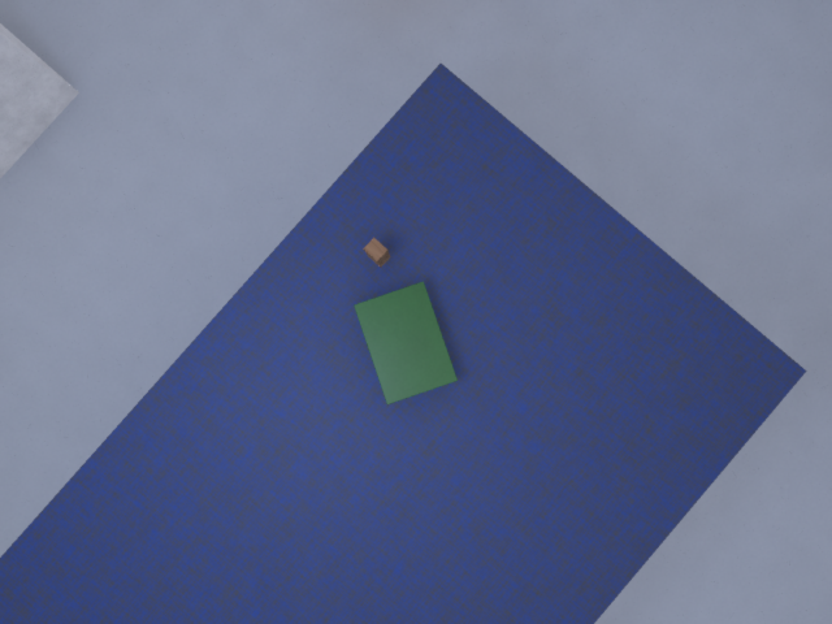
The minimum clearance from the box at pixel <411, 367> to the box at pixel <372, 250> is 5.0 cm.
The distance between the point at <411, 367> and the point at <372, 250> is 20.3 cm.
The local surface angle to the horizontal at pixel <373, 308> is 0 degrees.
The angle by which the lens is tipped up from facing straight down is 3 degrees.
